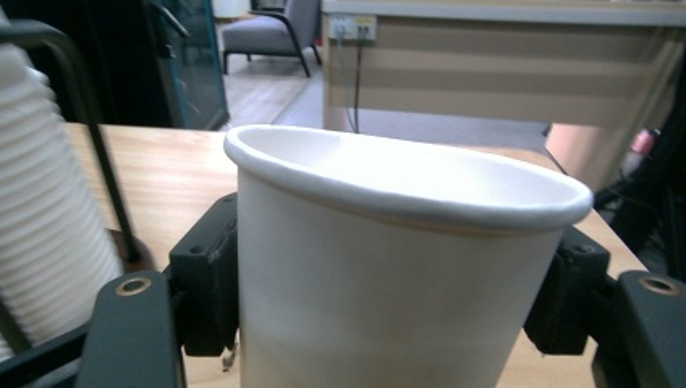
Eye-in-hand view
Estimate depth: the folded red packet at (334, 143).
folded red packet not visible
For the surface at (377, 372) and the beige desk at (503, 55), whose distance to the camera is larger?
the beige desk at (503, 55)
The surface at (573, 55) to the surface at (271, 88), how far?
~2.08 meters
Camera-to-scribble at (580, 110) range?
no scribble in this image
